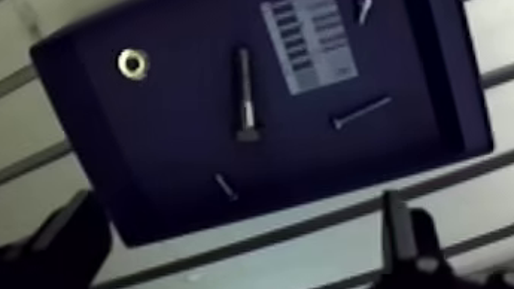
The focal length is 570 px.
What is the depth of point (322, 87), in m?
0.292
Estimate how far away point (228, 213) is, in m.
0.308
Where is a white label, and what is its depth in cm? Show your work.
Location: (303, 18)
Endpoints: (276, 51), (342, 28)
Span in pixels = sqrt((342 - 276)^2 + (51 - 28)^2) = 70 px
Actual span: about 3.5 cm
Distance = focal length * actual span / span in pixels = 570 * 3.5 / 70 = 28.5 cm
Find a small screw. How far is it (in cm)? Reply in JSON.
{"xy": [344, 119], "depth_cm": 29.4}
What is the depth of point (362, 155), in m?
0.308
